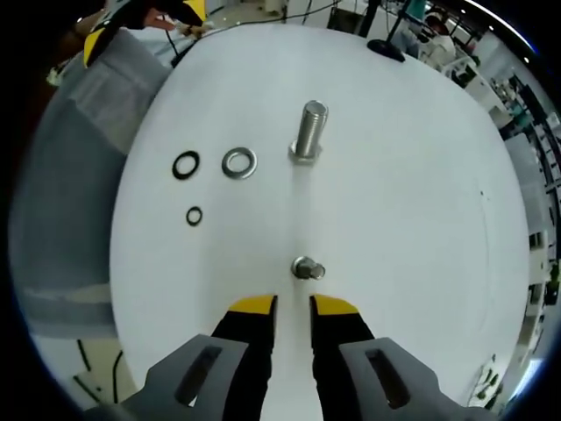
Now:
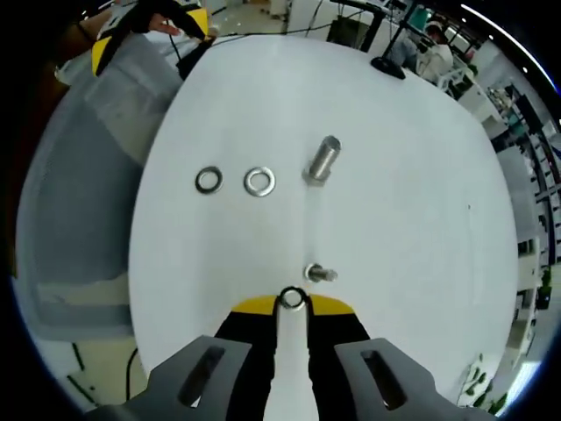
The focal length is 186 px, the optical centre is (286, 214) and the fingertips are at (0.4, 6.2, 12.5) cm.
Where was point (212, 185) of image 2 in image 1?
[189, 170]
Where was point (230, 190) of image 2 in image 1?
[208, 174]
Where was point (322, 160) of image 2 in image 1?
[307, 133]
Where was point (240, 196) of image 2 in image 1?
[219, 179]
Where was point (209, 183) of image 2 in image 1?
[186, 168]
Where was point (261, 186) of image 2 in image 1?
[242, 168]
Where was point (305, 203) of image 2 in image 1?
[291, 186]
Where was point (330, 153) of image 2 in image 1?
[315, 122]
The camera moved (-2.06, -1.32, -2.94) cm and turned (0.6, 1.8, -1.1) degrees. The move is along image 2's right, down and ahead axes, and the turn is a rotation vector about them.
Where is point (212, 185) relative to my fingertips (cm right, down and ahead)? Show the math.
Match in image 1: (189, 170)
Lens distortion: too large to triangulate
Estimated depth ≈ 19.9 cm
Right of the camera ≈ -8.5 cm
Down from the camera ≈ -3.3 cm
From the fingertips = (right, down, depth) − fingertips = (-8.5, -3.3, 19.9) − (0.4, 6.2, 12.5) = (-8.9, -9.5, 7.4) cm
Would the fingertips close on that exact spot? no
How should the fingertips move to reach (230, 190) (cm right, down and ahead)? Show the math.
Match in image 1: (208, 174)
Lens distortion: too large to triangulate
Estimated depth ≈ 20.0 cm
Right of the camera ≈ -6.3 cm
Down from the camera ≈ -2.6 cm
From the fingertips = (right, down, depth) − fingertips = (-6.3, -2.6, 20.0) − (0.4, 6.2, 12.5) = (-6.7, -8.8, 7.5) cm
Would the fingertips close on that exact spot? no
